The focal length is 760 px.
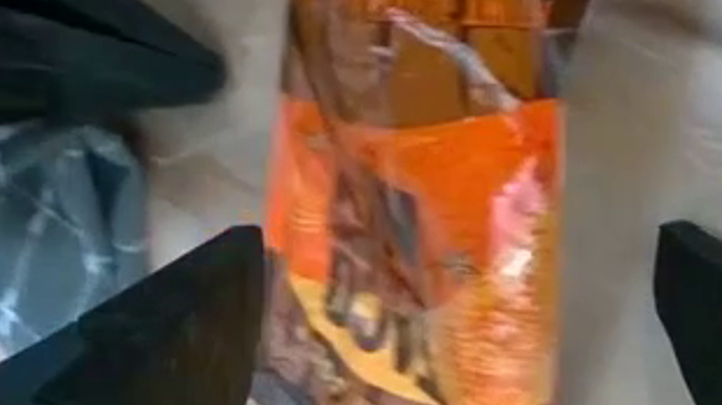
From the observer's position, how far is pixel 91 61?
16.8 cm

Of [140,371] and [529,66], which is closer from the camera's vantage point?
[140,371]

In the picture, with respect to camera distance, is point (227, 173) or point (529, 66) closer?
point (529, 66)

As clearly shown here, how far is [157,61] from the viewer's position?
0.170m

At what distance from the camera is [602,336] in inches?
4.38

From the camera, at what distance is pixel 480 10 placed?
10.1 centimetres

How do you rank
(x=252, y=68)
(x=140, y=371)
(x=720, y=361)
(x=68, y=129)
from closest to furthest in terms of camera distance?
(x=140, y=371), (x=720, y=361), (x=252, y=68), (x=68, y=129)

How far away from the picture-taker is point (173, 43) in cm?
17.0

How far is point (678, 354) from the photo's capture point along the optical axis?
100mm

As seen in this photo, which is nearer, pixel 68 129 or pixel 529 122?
pixel 529 122

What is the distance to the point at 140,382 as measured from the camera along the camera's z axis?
2.73 inches

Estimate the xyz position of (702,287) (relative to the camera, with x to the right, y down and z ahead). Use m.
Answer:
(0.042, 0.010, 0.093)

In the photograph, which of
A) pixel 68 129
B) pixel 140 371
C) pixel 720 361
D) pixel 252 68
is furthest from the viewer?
pixel 68 129

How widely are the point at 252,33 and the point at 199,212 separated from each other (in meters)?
0.048

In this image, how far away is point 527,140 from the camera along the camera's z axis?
103 mm

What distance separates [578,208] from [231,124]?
0.084 meters

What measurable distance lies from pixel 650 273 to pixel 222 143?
0.099 meters

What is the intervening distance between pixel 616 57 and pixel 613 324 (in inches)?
1.52

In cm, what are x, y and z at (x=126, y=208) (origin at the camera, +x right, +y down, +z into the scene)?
(-6.2, 0.1, 20.5)

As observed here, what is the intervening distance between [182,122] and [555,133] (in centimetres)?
10.3

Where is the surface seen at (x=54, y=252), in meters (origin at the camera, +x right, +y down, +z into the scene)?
(-0.084, 0.013, 0.212)

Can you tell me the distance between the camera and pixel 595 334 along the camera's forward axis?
0.367ft

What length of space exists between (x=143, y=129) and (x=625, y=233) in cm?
13.0
